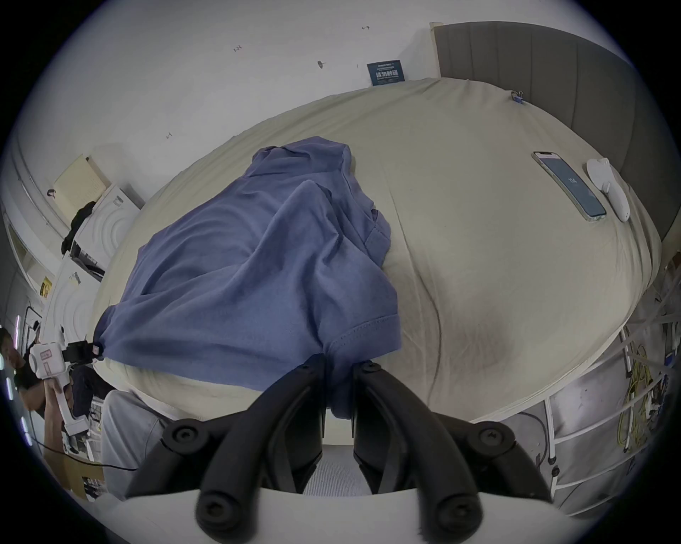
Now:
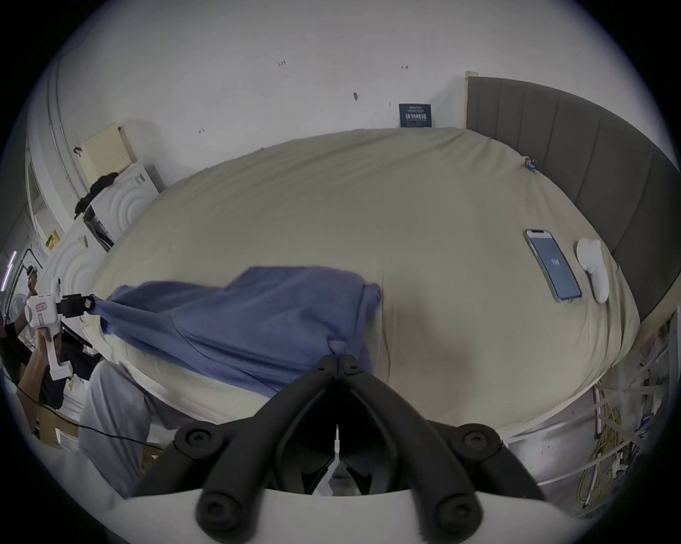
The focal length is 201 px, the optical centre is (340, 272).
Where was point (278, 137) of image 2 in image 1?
[248, 122]
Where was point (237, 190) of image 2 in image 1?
[213, 176]
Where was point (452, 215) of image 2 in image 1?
[454, 144]
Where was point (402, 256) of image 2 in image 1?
[412, 188]
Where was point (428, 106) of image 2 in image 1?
[397, 62]
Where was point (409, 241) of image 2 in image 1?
[415, 173]
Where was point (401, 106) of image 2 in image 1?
[370, 66]
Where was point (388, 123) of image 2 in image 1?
[359, 85]
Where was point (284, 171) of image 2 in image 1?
[259, 145]
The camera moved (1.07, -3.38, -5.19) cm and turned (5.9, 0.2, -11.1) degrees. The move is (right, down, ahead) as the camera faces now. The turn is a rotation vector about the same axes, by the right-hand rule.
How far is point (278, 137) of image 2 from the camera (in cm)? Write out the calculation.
In image 1: (248, 122)
Lens distortion: too large to triangulate
Estimated depth ≈ 96.4 cm
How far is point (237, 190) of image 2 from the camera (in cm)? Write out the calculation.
In image 1: (213, 176)
Lens distortion: too large to triangulate
Estimated depth ≈ 52.7 cm
